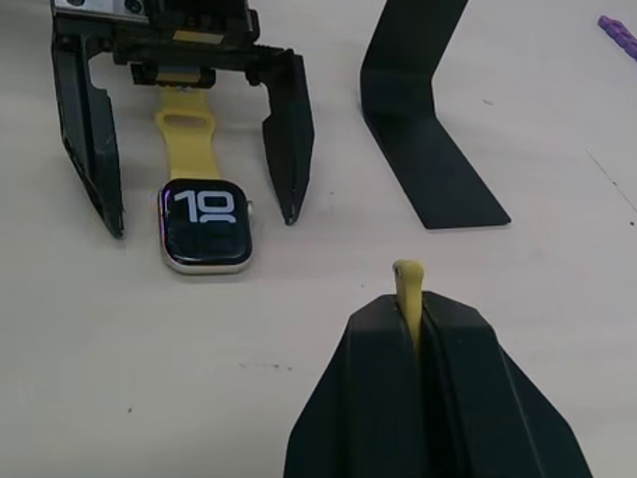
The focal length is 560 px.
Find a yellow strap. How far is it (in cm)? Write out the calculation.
Position in the image: (186, 122)
Endpoints: (164, 136), (213, 131)
Span in the image = √((213 - 164)² + (136 - 131)²) = 49 px
True span ≈ 2.3 cm
Depth = focal length · true span / span in the image = 560 · 2.3 / 49 = 26.3 cm
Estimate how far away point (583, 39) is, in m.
0.561
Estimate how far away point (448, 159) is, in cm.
32.5
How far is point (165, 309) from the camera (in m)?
0.203
